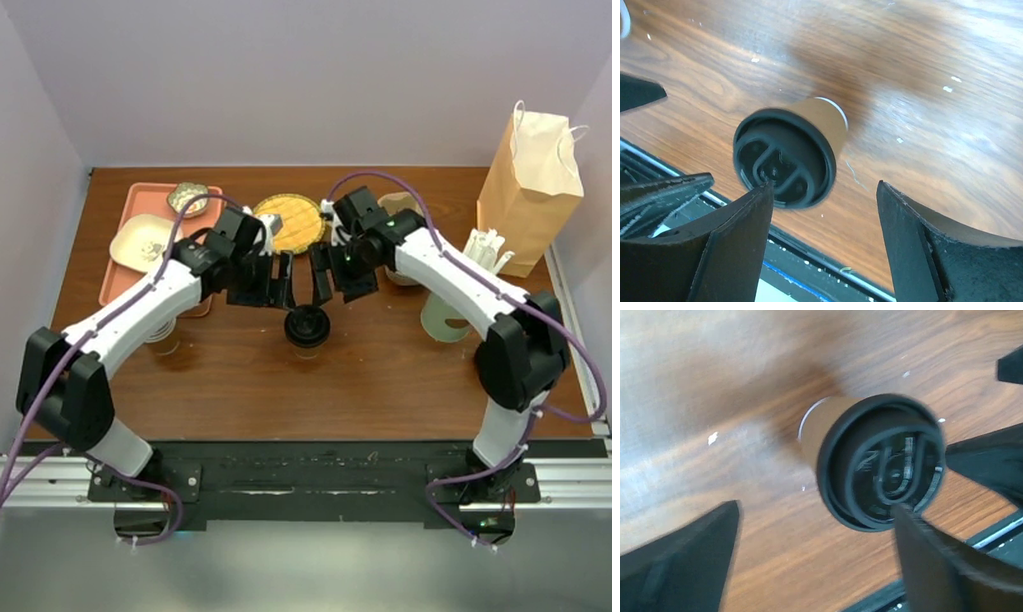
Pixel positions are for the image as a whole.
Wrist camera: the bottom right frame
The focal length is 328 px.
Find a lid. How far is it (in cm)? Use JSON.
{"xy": [882, 459], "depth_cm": 18.3}
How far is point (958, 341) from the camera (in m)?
0.303
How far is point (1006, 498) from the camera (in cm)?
14.2
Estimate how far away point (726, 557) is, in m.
0.130
